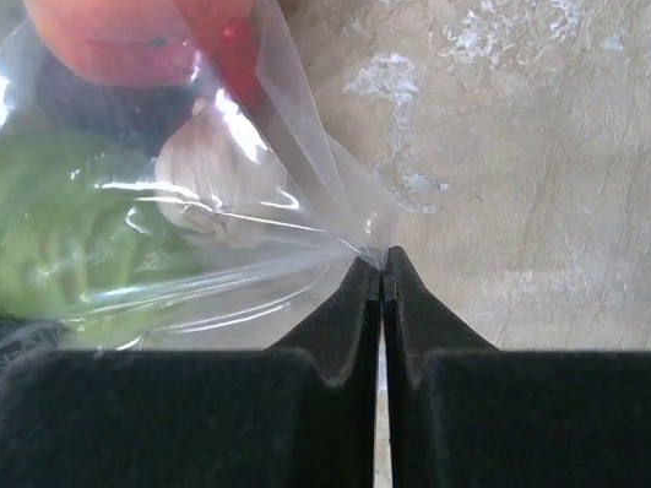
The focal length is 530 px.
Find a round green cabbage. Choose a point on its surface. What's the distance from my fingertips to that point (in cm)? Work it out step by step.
Where the fingertips would meet: at (383, 257), depth ≈ 15.0 cm
Round green cabbage: at (55, 242), depth ≈ 19.8 cm
Ahead = object depth − fingertip depth = 19.8 − 15.0 = 4.8 cm
Right of the fingertips ≈ -12.4 cm
Down from the fingertips ≈ 0.0 cm
Total distance = √(ahead² + right² + down²) = √(4.8² + (-12.4)² + 0.0²) = 13.3 cm
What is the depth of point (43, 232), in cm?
19.9
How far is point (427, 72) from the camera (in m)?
0.179
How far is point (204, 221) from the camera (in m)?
0.201
